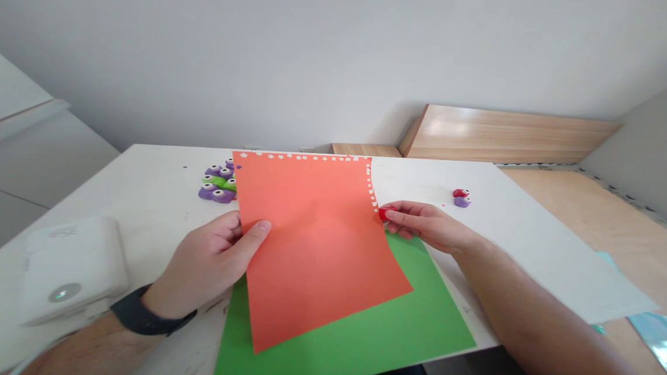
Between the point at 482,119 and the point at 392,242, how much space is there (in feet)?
3.727

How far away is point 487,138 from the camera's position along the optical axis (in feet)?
3.299

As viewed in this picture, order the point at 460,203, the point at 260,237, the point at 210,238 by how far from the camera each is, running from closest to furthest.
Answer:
1. the point at 210,238
2. the point at 260,237
3. the point at 460,203

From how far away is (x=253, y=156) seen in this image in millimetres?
243

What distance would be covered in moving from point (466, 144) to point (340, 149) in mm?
760

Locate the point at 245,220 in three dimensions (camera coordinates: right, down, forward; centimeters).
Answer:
(-10.6, 5.4, 23.1)

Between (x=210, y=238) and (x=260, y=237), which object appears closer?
(x=210, y=238)

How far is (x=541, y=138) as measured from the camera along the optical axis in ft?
3.288

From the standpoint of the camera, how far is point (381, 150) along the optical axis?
3.517 ft

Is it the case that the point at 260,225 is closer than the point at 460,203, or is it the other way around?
the point at 260,225

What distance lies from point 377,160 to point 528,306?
0.439m

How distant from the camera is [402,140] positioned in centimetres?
109.0

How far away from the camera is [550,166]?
133.8cm

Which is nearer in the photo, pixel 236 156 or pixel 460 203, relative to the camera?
pixel 236 156

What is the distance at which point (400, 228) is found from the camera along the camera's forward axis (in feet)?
1.034

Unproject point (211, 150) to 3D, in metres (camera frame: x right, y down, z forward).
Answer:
(-0.255, -0.102, 0.413)

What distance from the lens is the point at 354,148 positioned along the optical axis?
105.2 centimetres

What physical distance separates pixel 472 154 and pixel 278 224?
129.4 centimetres

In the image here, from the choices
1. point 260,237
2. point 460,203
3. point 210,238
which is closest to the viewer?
point 210,238

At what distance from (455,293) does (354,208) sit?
22.9 cm

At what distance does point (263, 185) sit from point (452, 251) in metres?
0.298

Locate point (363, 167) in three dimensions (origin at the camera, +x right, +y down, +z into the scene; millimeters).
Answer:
(54, -46, 321)

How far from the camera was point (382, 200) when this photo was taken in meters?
0.428
